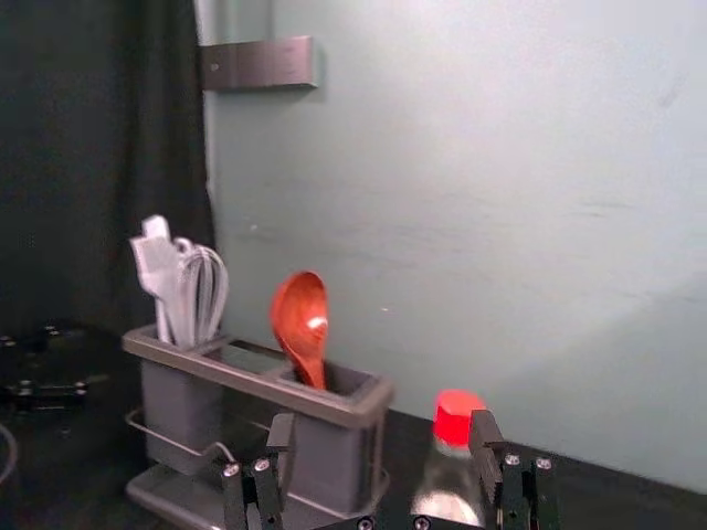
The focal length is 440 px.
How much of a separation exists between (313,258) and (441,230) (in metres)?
0.28

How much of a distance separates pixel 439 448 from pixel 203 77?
920mm

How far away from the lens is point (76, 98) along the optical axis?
2.600 ft

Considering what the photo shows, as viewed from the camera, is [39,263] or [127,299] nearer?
[39,263]

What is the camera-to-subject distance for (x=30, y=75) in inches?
28.83

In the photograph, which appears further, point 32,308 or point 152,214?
point 152,214

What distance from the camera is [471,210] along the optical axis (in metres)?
0.79

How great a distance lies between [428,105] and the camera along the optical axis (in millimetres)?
783

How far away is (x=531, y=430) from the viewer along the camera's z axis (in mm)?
813

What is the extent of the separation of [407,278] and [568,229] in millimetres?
300

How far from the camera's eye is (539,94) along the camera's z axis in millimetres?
707

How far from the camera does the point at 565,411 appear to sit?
783 mm

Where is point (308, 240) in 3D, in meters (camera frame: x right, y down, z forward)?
(-0.094, -0.055, 0.934)

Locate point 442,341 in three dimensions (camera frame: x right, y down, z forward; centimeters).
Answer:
(17.6, 14.9, 85.3)

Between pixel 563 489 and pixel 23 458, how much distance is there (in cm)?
56.1

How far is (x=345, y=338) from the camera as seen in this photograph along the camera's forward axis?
3.082 feet

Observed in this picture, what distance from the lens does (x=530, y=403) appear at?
2.641 ft

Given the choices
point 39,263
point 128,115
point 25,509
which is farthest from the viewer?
point 128,115

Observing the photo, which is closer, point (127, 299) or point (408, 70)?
point (408, 70)

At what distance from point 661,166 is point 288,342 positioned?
65.5cm

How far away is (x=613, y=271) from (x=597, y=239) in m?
0.06

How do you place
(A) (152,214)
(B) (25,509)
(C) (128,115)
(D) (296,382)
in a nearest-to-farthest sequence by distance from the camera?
1. (D) (296,382)
2. (B) (25,509)
3. (C) (128,115)
4. (A) (152,214)

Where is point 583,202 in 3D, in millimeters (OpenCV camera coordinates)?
(380, -104, 711)
